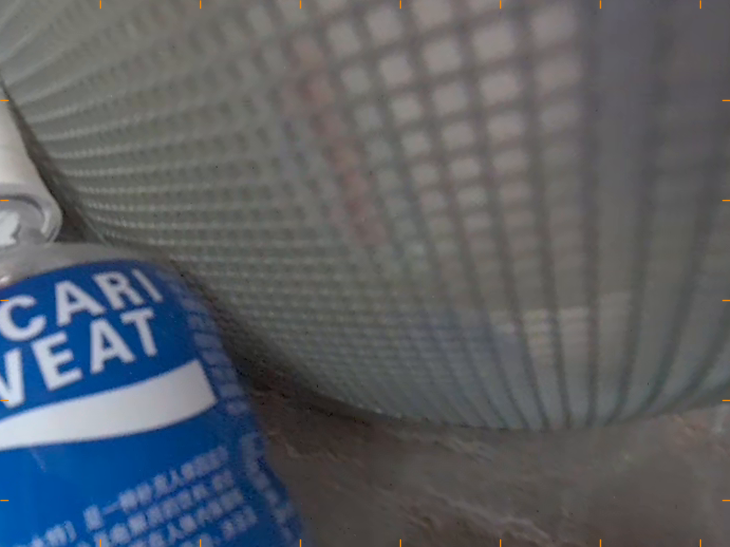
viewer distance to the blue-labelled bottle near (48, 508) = 2.7 in.
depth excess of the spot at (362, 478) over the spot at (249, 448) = 2.2 in.
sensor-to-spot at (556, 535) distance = 6.2 in.
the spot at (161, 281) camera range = 3.7 in.
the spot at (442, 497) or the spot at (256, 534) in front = The spot at (256, 534).
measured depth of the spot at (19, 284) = 3.1 in.
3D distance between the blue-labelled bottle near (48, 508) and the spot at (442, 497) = 3.8 in.
